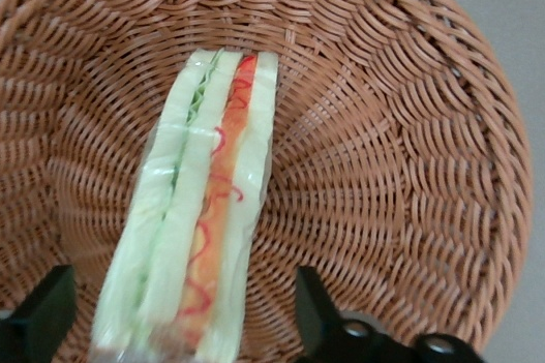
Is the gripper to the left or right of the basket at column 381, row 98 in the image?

left

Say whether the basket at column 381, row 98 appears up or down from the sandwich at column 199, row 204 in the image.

up

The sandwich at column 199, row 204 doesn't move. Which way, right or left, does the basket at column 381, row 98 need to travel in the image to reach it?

left

